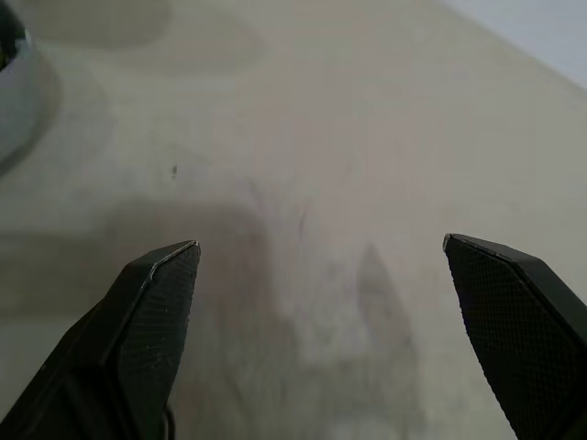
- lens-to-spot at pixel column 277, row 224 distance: 13.4 cm
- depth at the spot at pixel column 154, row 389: 7.0 cm
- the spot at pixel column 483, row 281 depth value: 8.3 cm
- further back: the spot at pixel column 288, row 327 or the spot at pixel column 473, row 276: the spot at pixel column 288, row 327
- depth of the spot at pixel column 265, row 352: 10.3 cm
